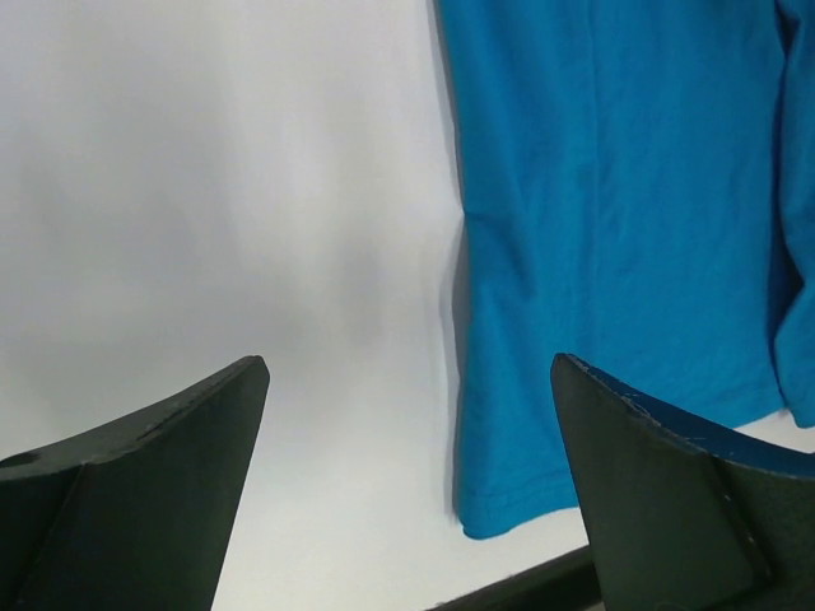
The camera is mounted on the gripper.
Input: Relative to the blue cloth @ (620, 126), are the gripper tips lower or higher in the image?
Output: Lower
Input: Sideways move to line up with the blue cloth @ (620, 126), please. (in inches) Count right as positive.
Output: +4.1
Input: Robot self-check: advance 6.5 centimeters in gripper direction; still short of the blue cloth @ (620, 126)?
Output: Yes
